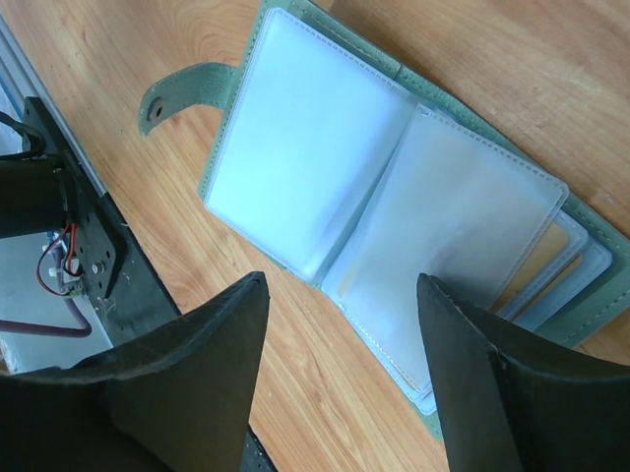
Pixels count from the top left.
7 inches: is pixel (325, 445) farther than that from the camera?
Yes
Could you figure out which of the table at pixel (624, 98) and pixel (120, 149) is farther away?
Pixel (120, 149)
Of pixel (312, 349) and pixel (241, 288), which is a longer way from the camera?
Pixel (312, 349)
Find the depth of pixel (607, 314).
4.4 inches
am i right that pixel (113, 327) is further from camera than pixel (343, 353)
Yes
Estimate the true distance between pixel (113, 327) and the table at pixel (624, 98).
15.6 inches
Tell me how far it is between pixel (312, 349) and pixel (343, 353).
0.8 inches
